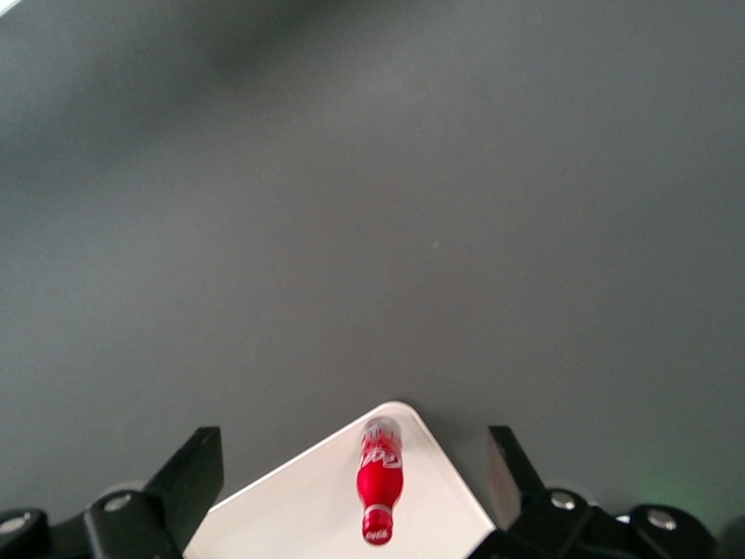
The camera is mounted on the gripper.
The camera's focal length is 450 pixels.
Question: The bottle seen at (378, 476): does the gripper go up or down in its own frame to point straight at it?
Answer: down

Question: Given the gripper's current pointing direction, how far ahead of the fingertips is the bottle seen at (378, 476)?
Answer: about 26.4 cm

